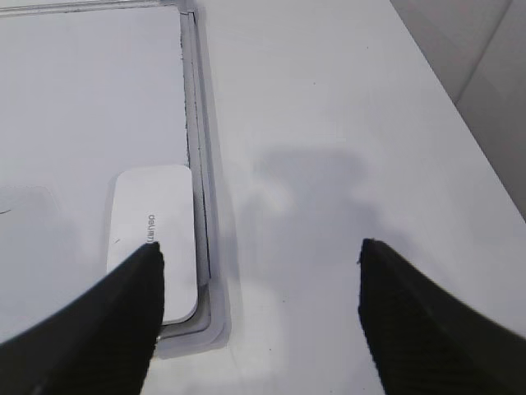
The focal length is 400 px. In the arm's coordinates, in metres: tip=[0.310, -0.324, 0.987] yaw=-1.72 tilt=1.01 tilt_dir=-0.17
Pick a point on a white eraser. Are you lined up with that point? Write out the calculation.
White eraser: pixel (152, 210)
Spot straight below the gripper: (247, 371)
Error right in the picture ≈ -0.074 m
Error up in the picture ≈ 0.108 m
Picture right, in the arm's axes = (cos(yaw), sin(yaw)) = (cos(-1.72), sin(-1.72)) = (-0.149, -0.989)
Picture up, in the arm's axes = (-sin(yaw), cos(yaw)) = (0.989, -0.149)
Move = error right × picture right + error up × picture up = -0.074 × (-0.149, -0.989) + 0.108 × (0.989, -0.149) = (0.118, 0.057) m
Goal = tip + move = (0.310, -0.324) + (0.118, 0.057) = (0.428, -0.267) m
Distance to move = √(0.118² + 0.057²) = 0.131 m
Lined up (within 0.02 m)? 0.131 ≥ 0.02, so no
